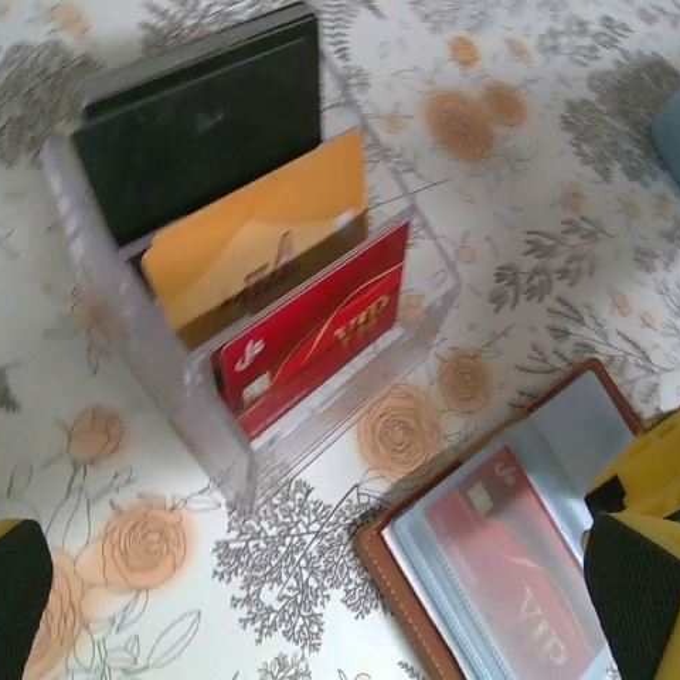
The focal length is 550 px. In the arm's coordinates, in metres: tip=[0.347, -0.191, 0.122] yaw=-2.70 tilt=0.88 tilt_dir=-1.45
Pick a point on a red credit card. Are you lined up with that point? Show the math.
Red credit card: pixel (292, 347)
Where the gripper would land if it went straight down: (205, 550)
Offset right in the image: about 0.018 m
Offset up in the image: about 0.061 m
Image right, in the arm's axes = (cos(yaw), sin(yaw)) = (cos(-2.70), sin(-2.70)) = (-0.904, -0.427)
Image up, in the arm's axes = (-sin(yaw), cos(yaw)) = (0.427, -0.904)
Move = offset right * image right + offset up * image up = 0.018 * (-0.904, -0.427) + 0.061 * (0.427, -0.904) = (0.010, -0.063) m
New position = tip + move = (0.347, -0.191) + (0.010, -0.063) = (0.357, -0.254) m
Length of the move = sqrt(0.010^2 + (-0.063)^2) = 0.064 m
Lined up (within 0.02 m)? 0.064 >= 0.02, so no
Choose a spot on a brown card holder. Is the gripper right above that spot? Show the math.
Brown card holder: pixel (415, 622)
Where the gripper would land if it went straight down: (205, 550)
Offset right in the image: about 0.076 m
Offset up in the image: about -0.025 m
Image right, in the arm's axes = (cos(yaw), sin(yaw)) = (cos(-2.70), sin(-2.70)) = (-0.904, -0.427)
Image up, in the arm's axes = (-sin(yaw), cos(yaw)) = (0.427, -0.904)
Move = offset right * image right + offset up * image up = 0.076 * (-0.904, -0.427) + (-0.025) * (0.427, -0.904) = (-0.079, -0.010) m
New position = tip + move = (0.347, -0.191) + (-0.079, -0.010) = (0.268, -0.201) m
Length of the move = sqrt((-0.079)^2 + (-0.010)^2) = 0.080 m
Lined up (within 0.02 m)? 0.080 >= 0.02, so no
